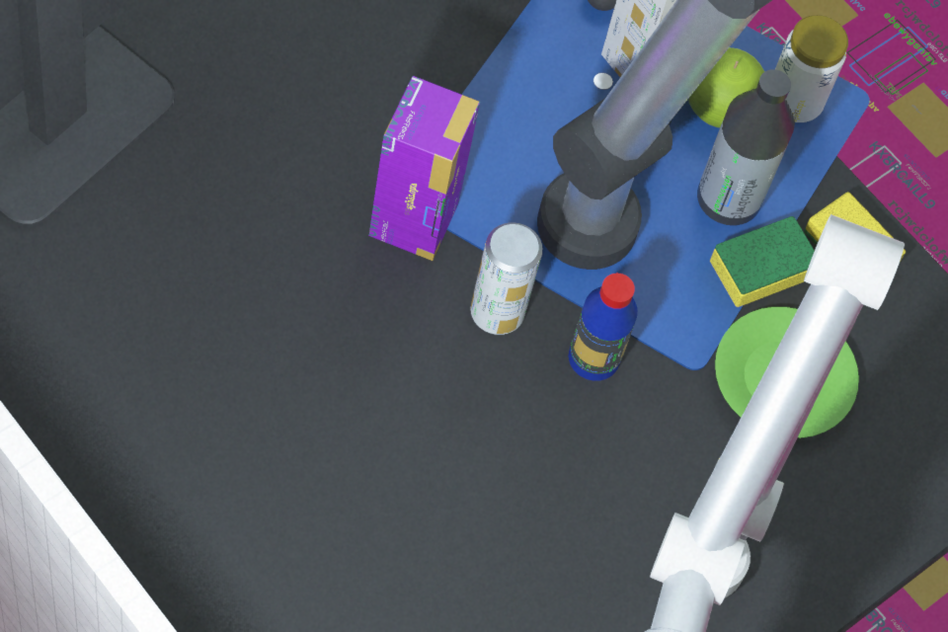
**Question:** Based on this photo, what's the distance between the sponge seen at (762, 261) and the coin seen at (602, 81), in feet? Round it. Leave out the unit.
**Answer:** 1

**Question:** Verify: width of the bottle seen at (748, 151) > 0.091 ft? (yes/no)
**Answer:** Yes

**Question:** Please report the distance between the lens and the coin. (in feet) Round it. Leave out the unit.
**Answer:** 8

